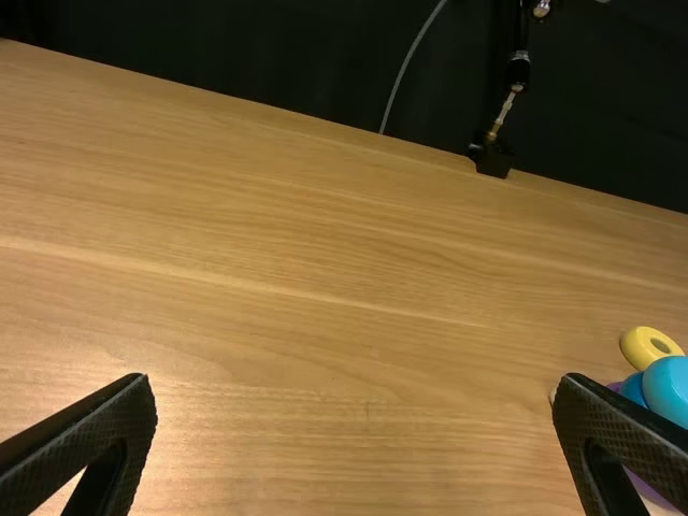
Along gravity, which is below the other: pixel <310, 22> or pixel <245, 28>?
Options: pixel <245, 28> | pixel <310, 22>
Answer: pixel <245, 28>
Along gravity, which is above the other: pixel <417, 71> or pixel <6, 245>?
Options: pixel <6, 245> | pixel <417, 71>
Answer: pixel <417, 71>
